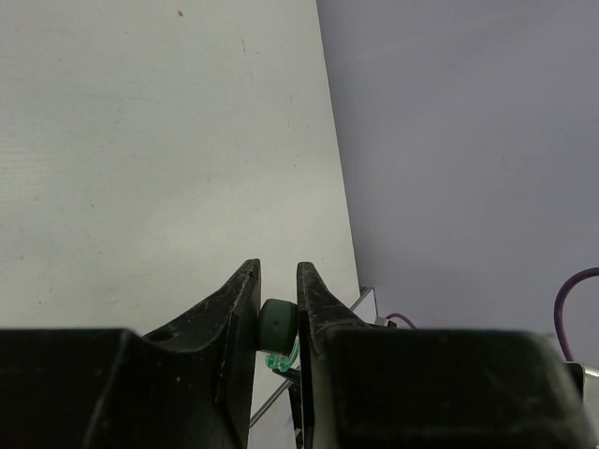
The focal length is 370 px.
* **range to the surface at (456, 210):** 722 mm
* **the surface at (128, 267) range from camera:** 325 mm
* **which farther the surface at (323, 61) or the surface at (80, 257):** The surface at (323, 61)
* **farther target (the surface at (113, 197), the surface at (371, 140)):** The surface at (371, 140)
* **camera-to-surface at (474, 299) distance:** 744 mm
